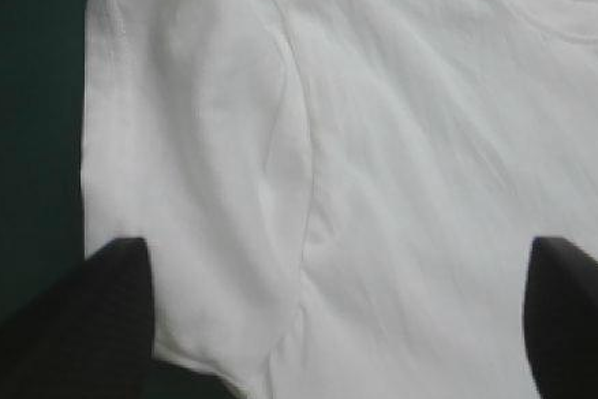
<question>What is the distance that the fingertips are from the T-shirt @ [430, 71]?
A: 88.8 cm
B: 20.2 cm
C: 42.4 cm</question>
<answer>B: 20.2 cm</answer>
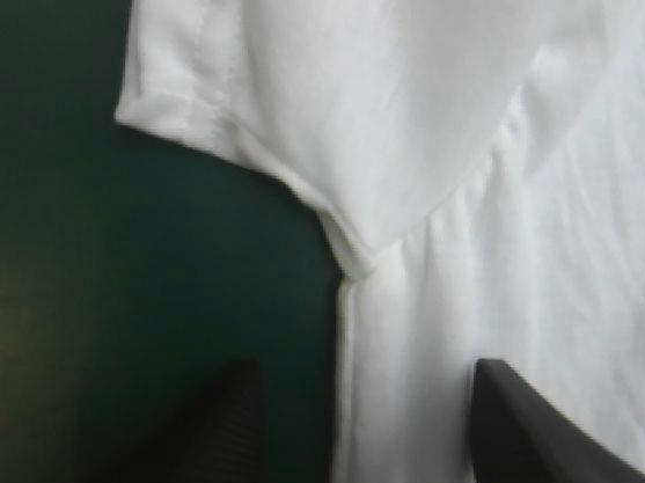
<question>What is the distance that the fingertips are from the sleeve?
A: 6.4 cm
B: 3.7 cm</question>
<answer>A: 6.4 cm</answer>
